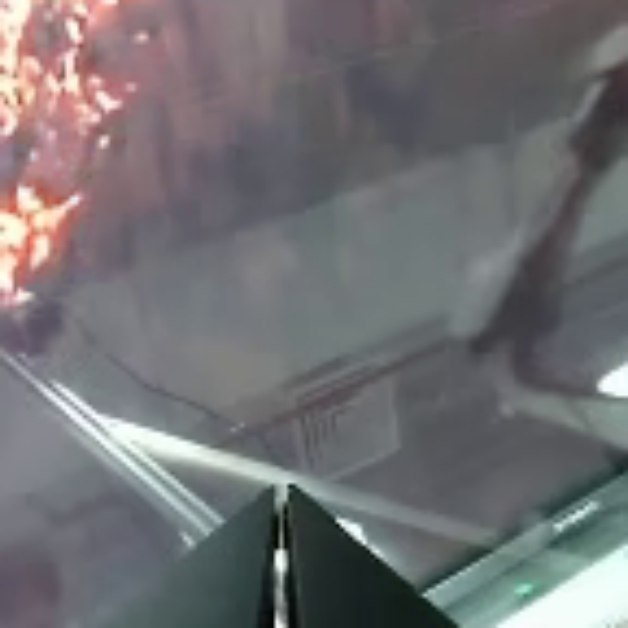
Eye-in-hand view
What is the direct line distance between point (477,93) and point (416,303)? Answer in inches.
3.1in

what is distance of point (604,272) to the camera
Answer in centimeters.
45.1cm

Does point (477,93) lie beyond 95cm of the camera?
no

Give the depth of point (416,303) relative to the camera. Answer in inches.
15.5in

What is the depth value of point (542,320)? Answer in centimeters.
43.9cm

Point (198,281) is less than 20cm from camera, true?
no

